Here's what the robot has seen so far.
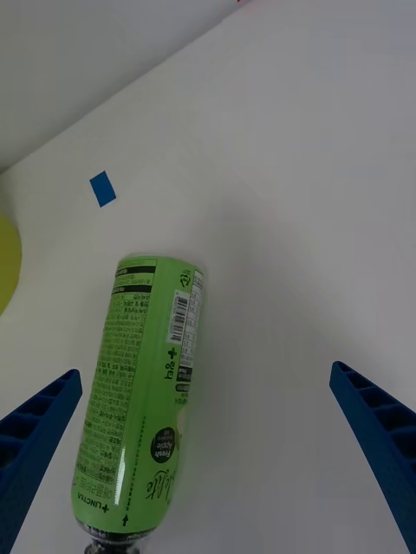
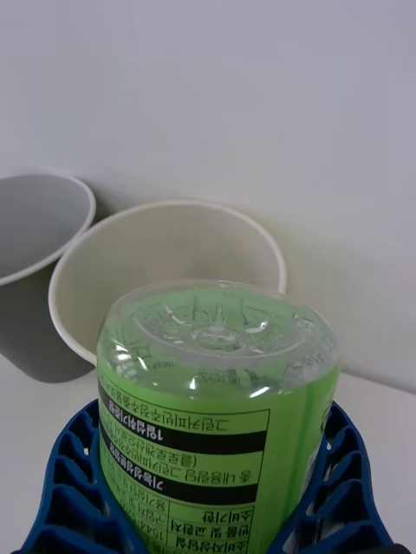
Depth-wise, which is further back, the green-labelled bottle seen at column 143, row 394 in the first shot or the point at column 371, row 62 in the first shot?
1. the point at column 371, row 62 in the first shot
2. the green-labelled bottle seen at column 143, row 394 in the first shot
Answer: 1. the point at column 371, row 62 in the first shot
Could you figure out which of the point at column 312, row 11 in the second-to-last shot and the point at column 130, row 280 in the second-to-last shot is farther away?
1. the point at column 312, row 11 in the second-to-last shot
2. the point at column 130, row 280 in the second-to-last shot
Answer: 1. the point at column 312, row 11 in the second-to-last shot
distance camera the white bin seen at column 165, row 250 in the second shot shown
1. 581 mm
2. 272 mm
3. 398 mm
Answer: 3. 398 mm
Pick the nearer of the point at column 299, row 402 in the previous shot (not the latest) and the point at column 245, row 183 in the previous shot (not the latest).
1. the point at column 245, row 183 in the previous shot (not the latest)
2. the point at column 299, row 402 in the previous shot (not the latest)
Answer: 2. the point at column 299, row 402 in the previous shot (not the latest)
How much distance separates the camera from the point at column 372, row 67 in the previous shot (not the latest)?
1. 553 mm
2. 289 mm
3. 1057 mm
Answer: 2. 289 mm
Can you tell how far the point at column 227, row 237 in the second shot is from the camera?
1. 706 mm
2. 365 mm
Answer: 2. 365 mm
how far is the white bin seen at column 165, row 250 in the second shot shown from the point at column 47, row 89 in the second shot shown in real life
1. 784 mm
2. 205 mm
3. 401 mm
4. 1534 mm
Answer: 2. 205 mm
